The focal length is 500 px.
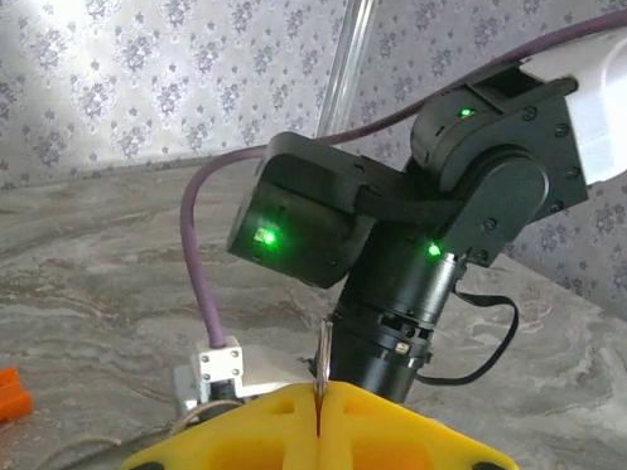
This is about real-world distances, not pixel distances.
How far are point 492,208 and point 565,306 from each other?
0.520m

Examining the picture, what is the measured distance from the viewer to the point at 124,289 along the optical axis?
0.488 metres

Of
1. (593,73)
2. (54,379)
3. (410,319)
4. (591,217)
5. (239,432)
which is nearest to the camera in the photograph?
(239,432)

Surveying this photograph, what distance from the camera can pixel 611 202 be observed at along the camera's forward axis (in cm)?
71.9

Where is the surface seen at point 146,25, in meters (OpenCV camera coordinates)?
(-0.228, -0.286, 0.666)

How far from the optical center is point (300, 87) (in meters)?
0.935

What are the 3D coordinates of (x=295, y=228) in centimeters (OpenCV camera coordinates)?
(-0.9, -0.3, 24.5)

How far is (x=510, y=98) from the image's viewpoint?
234 millimetres

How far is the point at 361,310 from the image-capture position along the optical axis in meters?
0.270

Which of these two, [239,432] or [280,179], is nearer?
[239,432]

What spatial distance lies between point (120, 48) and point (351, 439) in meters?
0.700

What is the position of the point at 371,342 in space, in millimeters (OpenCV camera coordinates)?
(31, 57, 266)

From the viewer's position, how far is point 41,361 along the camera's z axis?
389 millimetres

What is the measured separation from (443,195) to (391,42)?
2.496ft

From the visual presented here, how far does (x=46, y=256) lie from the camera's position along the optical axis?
50.4 centimetres

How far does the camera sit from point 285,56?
0.871 metres

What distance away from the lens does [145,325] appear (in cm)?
45.0

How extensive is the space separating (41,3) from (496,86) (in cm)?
55.1

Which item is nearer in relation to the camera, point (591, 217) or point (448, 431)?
point (448, 431)

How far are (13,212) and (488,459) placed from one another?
2.029 feet

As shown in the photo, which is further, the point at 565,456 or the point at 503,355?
the point at 503,355

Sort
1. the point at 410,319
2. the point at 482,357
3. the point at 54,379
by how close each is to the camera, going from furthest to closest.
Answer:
1. the point at 482,357
2. the point at 54,379
3. the point at 410,319

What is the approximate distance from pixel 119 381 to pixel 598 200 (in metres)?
0.689
